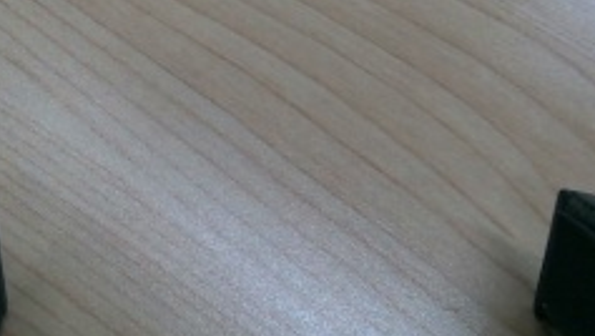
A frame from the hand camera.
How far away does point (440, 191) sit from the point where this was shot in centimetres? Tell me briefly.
Maybe 11.2 cm.
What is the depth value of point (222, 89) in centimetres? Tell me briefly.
Close to 11.7 cm.
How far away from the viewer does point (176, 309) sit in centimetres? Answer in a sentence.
That's 9.5 cm.
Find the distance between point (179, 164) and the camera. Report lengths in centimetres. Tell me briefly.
Somewhere near 10.8 cm.
